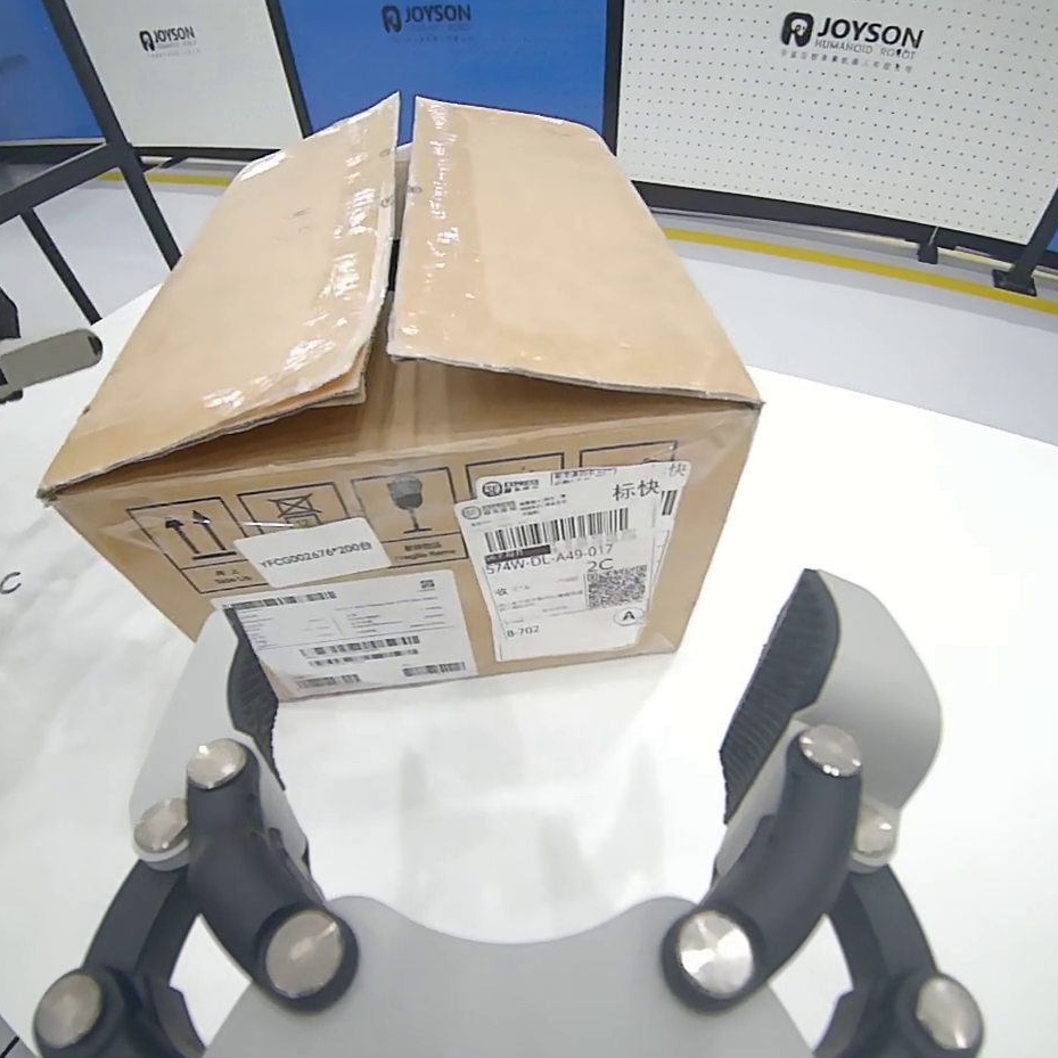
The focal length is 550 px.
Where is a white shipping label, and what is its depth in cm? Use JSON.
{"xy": [342, 548], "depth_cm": 21.0}
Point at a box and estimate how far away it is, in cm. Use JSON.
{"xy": [489, 468], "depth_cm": 18.6}
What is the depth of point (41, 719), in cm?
30.8
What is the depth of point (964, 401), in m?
1.381
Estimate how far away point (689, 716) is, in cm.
28.9
